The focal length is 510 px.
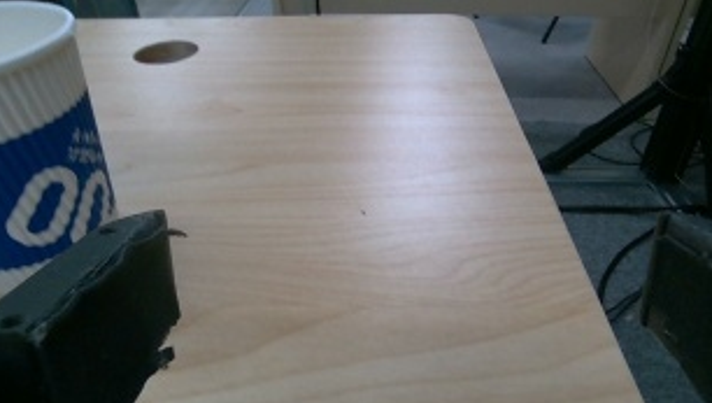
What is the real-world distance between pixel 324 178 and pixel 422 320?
0.330ft

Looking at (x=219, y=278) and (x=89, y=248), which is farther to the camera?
(x=219, y=278)

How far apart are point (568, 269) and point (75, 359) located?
0.609 feet

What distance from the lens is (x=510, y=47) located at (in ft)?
7.014

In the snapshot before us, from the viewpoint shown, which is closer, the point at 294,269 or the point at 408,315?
the point at 408,315

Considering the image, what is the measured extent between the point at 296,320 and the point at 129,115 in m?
0.203

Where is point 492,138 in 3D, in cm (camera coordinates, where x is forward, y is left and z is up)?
(28.5, -7.7, 3.6)

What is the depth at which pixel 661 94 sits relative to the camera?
1.184 metres

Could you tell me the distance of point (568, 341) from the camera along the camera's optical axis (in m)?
0.176

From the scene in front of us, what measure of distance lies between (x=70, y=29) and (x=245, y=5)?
8.932ft

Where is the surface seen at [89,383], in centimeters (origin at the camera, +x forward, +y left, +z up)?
(6.5, 3.4, -2.3)

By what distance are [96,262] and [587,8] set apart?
1656 millimetres

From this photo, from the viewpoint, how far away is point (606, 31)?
1809mm

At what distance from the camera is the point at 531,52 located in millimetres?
2086

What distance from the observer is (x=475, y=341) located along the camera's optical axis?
6.96 inches

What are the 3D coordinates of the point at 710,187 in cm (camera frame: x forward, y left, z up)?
(111.1, -79.7, 3.1)

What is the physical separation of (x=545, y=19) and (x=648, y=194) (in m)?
1.424

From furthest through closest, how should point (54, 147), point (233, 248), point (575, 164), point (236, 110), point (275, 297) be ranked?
point (575, 164), point (236, 110), point (233, 248), point (275, 297), point (54, 147)

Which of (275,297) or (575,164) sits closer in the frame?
(275,297)

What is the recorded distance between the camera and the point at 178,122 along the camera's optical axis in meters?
0.310

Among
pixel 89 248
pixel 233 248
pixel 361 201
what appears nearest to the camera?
pixel 89 248

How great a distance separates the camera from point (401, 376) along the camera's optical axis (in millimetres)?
166

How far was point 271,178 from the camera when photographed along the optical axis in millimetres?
260
